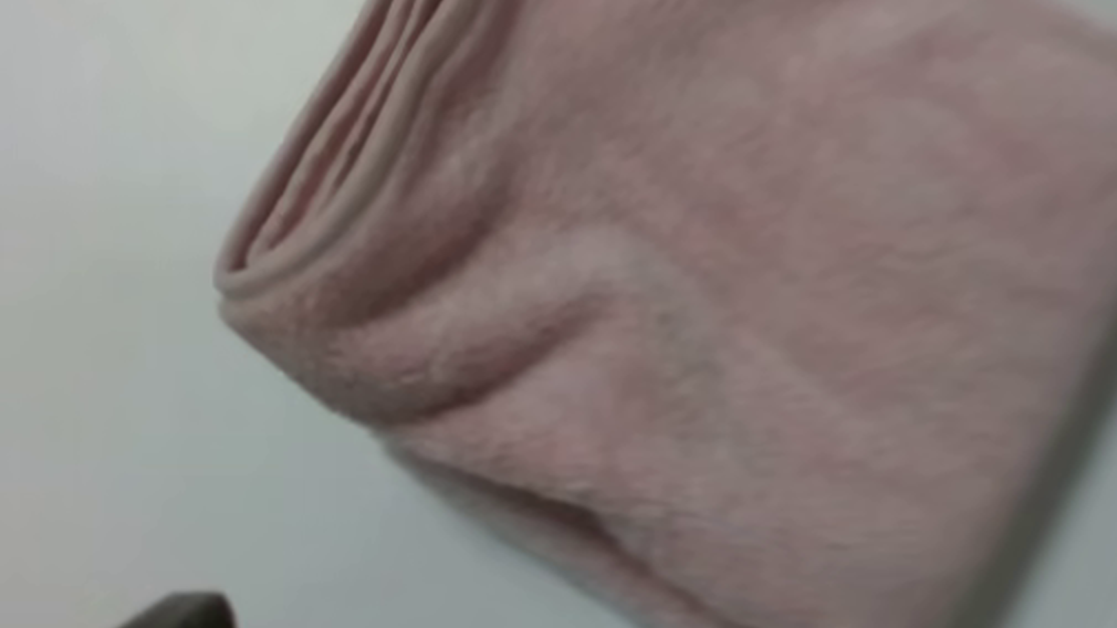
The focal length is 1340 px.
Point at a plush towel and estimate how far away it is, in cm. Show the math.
Position in the image: (711, 220)
Edge pixels: (353, 33), (1059, 425)
Size in the image = √((1059 - 353)² + (425 - 33)²) = 808 px
Physical size ≈ 19.6 cm
Distance = focal length · physical size / size in the image = 1340 · 19.6 / 808 = 32.5 cm
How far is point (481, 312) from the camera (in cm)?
31.0
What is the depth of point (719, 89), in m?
0.328
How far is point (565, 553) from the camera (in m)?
0.347
